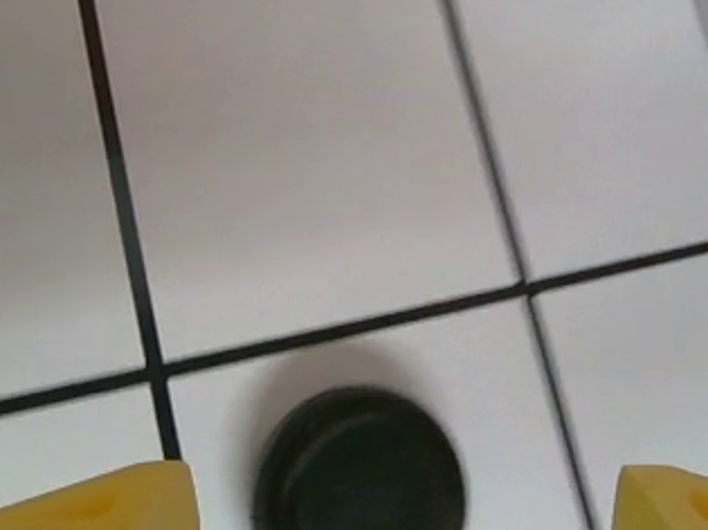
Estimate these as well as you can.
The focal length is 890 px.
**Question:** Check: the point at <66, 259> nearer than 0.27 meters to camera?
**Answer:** Yep.

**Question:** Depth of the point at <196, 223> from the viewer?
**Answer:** It's 0.211 meters away.

